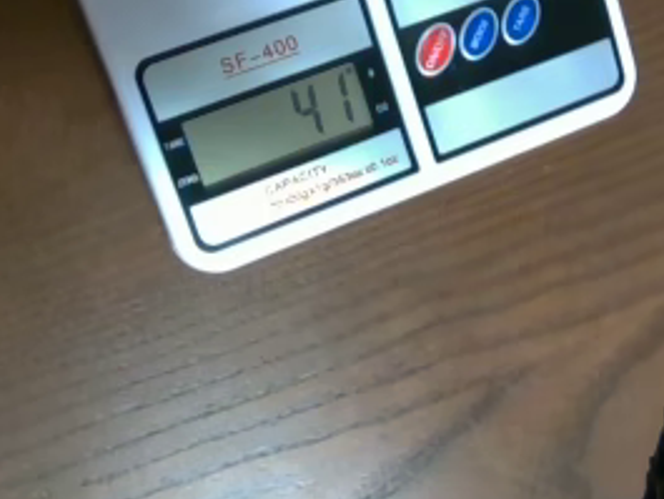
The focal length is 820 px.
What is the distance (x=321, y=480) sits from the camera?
249 millimetres

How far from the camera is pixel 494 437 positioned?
0.26m

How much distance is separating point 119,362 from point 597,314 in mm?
151

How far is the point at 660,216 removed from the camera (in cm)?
27.4

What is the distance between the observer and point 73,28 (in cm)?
22.4

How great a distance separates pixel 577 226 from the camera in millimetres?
266

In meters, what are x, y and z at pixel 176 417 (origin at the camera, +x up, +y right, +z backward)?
(-0.048, -0.045, -0.238)

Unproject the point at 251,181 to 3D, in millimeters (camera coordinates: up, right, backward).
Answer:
(19, -22, -222)

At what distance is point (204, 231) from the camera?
0.22m

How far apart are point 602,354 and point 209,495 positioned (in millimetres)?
131

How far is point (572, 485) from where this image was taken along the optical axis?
0.27m

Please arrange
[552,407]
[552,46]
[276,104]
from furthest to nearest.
1. [552,407]
2. [552,46]
3. [276,104]

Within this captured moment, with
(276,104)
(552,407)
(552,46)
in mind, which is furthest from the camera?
(552,407)

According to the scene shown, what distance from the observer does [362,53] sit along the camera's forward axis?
22.6 cm

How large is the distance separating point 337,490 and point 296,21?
0.14 m

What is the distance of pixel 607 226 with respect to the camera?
269mm

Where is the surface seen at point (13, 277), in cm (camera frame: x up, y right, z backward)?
(-0.8, -8.9, -22.4)

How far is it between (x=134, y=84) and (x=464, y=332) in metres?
0.12

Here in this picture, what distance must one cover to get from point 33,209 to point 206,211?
0.163ft

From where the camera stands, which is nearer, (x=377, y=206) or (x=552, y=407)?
(x=377, y=206)

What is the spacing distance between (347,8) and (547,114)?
2.74 inches

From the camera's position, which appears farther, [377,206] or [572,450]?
[572,450]
